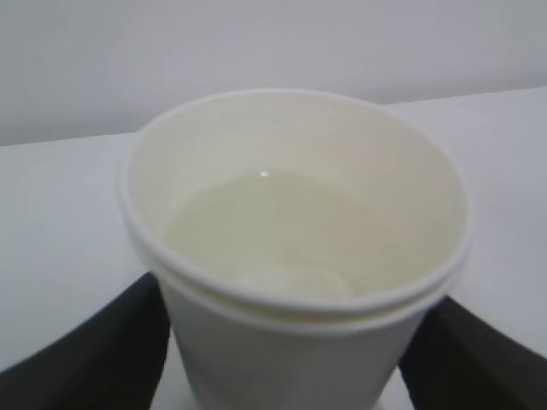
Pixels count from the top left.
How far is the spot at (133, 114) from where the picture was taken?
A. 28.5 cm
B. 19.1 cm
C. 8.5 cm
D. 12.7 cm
A
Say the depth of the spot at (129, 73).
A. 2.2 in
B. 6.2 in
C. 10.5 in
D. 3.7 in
C
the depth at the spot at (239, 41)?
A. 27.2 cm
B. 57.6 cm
A
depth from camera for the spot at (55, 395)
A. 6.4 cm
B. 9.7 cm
A
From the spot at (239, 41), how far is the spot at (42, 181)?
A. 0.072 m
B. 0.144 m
B
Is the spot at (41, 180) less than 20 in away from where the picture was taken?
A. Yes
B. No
A
